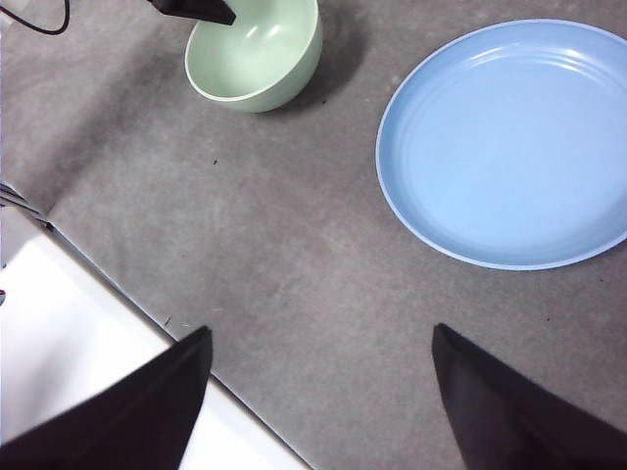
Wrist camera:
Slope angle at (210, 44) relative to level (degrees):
64
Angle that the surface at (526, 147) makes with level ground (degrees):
1
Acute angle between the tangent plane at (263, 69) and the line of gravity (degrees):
87
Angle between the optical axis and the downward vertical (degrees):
29
